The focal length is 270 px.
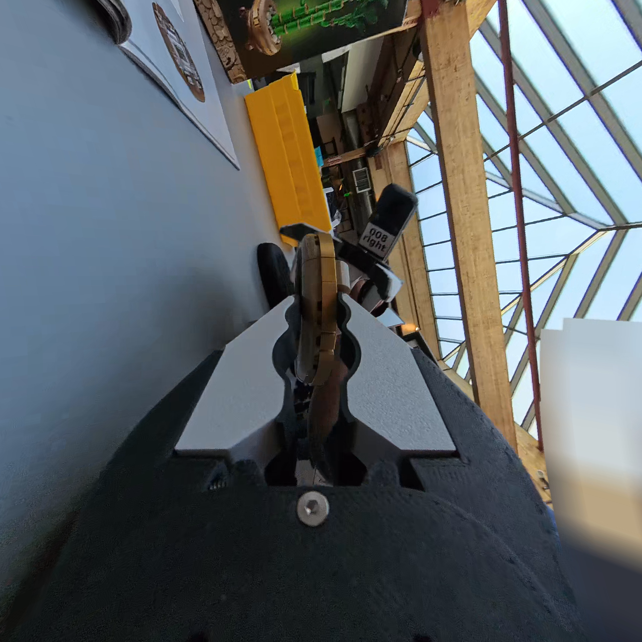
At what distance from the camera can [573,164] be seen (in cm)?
474.8

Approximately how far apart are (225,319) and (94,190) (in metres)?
0.104

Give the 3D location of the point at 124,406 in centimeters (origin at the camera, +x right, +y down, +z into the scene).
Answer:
(-6.7, 2.9, 9.1)

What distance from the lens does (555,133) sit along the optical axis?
464.5 centimetres

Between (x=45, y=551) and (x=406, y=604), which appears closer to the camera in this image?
(x=406, y=604)

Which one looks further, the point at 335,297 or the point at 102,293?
the point at 335,297

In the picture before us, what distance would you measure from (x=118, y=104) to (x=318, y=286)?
4.99 inches

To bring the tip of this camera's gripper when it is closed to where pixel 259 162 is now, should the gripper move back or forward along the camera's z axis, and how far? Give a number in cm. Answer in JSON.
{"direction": "forward", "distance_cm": 34.7}

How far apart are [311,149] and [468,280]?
15.295ft

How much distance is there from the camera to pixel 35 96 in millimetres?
86

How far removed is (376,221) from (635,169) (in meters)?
6.403

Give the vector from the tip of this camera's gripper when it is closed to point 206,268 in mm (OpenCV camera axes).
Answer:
(-75, -21, 25)

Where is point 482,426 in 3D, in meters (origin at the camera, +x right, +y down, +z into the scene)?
(0.041, 0.027, 0.069)

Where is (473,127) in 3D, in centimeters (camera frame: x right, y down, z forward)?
(222.9, -283.0, 394.1)

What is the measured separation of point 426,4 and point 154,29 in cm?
551.2

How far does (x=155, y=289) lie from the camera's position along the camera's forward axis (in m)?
0.122

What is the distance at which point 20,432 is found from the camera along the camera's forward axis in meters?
0.062

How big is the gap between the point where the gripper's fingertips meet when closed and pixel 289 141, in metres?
0.479

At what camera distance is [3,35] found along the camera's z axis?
8.0 cm

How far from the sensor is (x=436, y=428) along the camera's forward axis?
0.225ft

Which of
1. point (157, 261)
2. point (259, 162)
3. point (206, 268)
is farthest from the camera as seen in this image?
point (259, 162)

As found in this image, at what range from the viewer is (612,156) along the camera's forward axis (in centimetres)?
425.5

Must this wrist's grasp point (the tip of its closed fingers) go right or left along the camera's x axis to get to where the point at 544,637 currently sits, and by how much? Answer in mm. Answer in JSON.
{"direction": "right", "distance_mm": 31}

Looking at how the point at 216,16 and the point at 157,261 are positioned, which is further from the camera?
the point at 216,16

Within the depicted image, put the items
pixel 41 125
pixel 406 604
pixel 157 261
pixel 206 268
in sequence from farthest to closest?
pixel 206 268 > pixel 157 261 > pixel 41 125 > pixel 406 604

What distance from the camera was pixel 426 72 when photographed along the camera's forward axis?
3.900m

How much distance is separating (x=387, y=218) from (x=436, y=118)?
16.106ft
